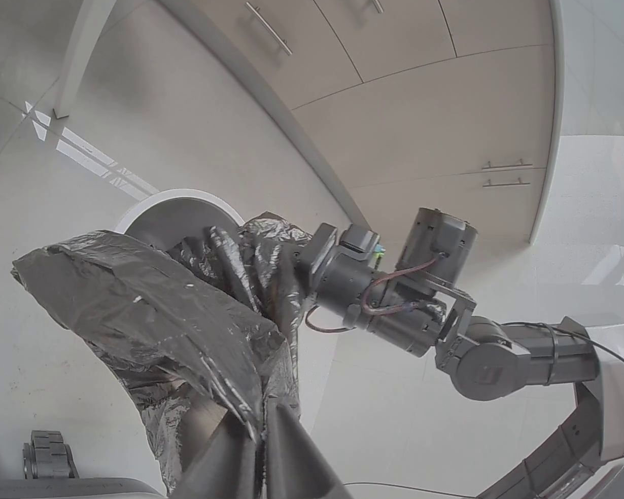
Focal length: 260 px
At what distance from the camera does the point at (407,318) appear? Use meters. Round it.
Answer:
0.23 meters, roughly.
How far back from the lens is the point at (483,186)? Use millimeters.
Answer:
Looks like 787 millimeters.
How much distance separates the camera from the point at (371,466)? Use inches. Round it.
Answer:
Approximately 33 inches.
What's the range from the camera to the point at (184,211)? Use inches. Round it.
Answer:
The point at (184,211) sits about 13 inches away.
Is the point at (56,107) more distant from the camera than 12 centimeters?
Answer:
yes
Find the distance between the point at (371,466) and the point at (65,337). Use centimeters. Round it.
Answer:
Approximately 109 centimeters.
